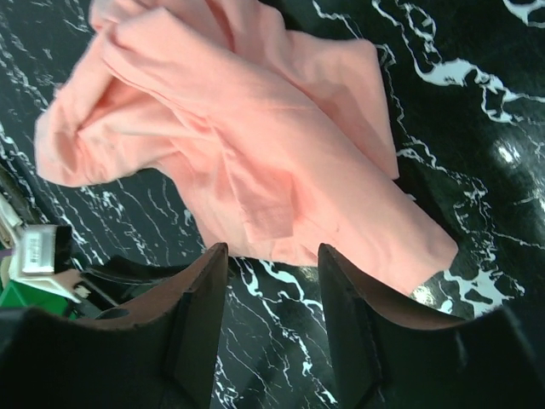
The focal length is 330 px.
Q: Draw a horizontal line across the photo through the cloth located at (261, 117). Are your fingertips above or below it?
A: below
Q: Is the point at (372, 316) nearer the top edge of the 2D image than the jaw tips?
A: no
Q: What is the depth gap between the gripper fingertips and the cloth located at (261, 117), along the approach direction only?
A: 10.3 centimeters
